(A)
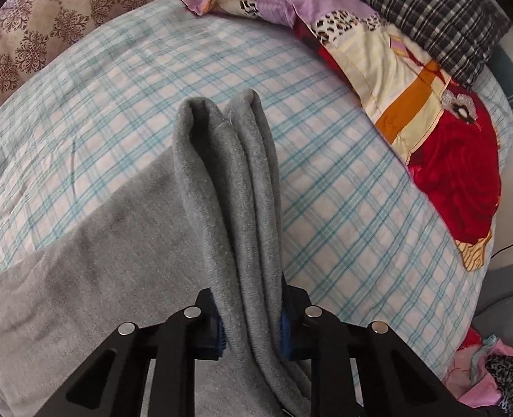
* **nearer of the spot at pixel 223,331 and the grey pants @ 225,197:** the spot at pixel 223,331
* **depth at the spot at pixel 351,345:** 6.2 cm
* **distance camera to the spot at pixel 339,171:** 21.8 cm
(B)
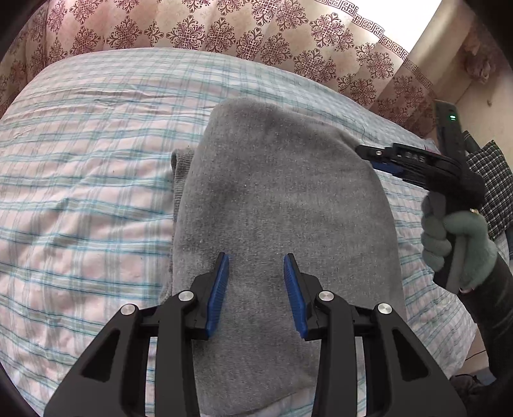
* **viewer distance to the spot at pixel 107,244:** 12.9 cm
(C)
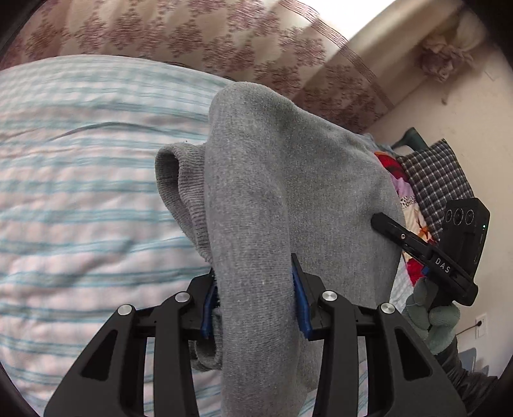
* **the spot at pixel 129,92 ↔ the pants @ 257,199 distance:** 31.1 cm
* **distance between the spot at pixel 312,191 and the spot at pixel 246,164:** 7.3 cm
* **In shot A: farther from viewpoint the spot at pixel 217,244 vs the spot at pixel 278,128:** the spot at pixel 278,128
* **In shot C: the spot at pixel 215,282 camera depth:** 9.1 cm
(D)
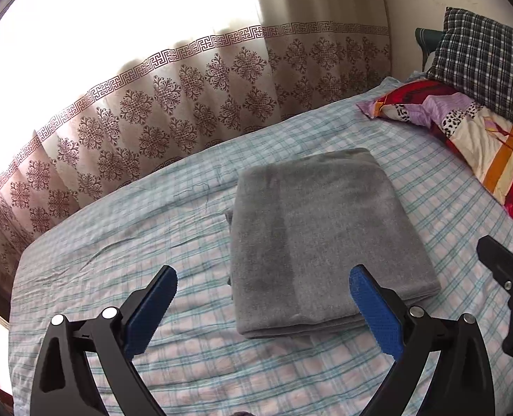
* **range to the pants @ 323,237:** 25.3 cm
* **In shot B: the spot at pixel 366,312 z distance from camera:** 6.8 cm
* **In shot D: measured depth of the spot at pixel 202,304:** 25.8 cm
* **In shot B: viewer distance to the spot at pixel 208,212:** 12.2 cm
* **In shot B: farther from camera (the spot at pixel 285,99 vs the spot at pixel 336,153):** the spot at pixel 285,99
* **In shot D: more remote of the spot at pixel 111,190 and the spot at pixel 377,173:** the spot at pixel 111,190
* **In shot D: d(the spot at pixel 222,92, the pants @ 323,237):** 60.4 cm
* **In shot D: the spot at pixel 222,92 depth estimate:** 63.8 cm
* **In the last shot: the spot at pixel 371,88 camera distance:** 85.9 cm
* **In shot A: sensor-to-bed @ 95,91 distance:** 19.8 cm
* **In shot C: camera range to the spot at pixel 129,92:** 23.3 cm
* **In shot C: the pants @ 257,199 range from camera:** 9.4 cm
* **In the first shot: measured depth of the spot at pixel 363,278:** 19.1 cm
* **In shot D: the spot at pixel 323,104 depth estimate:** 81.2 cm
